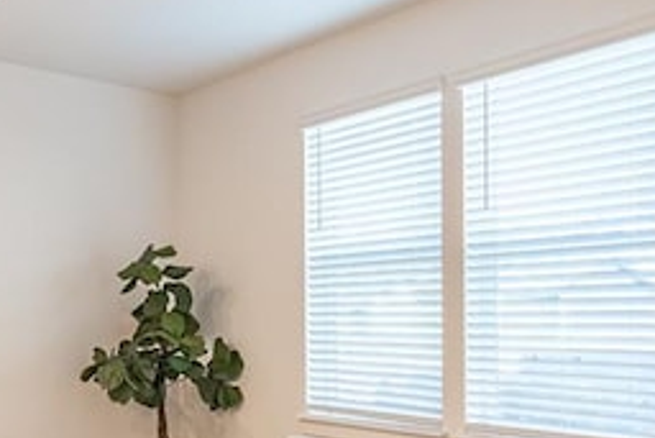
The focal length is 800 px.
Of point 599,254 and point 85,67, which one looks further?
point 85,67

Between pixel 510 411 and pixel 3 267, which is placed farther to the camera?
pixel 3 267

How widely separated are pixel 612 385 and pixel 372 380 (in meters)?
1.31

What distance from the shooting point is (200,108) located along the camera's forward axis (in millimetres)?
5318

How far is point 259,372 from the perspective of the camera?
469 centimetres

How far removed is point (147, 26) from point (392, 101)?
1293mm

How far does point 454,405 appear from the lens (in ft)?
11.7

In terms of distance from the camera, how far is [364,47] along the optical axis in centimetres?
421

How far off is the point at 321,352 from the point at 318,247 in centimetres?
57

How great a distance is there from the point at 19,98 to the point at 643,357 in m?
3.65

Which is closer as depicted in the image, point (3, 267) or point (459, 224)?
point (459, 224)

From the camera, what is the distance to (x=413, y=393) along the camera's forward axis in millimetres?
3802

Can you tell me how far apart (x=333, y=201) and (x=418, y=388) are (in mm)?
1121

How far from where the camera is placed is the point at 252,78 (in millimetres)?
4922

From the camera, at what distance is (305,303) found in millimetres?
4448

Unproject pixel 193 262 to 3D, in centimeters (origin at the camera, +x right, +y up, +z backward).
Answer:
(-88, -30, -524)

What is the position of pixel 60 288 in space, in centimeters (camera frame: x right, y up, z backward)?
(-162, -42, -479)

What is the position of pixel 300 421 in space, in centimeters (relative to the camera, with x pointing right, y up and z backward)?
(-15, -113, -436)

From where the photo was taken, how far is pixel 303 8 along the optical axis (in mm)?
4012

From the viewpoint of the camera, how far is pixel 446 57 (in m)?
3.79

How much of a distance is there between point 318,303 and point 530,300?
137 centimetres
